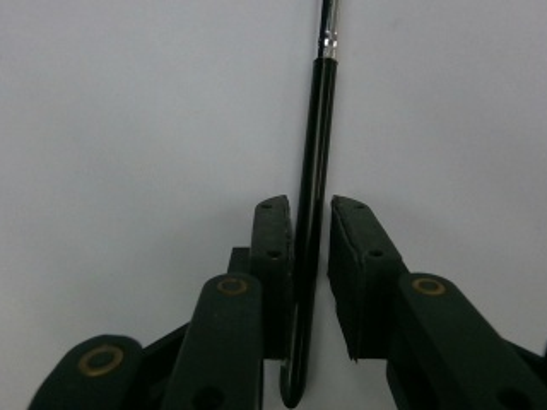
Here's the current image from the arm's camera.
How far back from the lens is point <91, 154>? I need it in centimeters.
11.5 cm
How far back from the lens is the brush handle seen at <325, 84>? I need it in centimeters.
11.3 cm
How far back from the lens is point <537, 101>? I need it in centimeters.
11.9 cm
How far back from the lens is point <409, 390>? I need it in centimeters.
6.4 cm
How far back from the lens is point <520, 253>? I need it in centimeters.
11.1 cm
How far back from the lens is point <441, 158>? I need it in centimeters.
11.6 cm
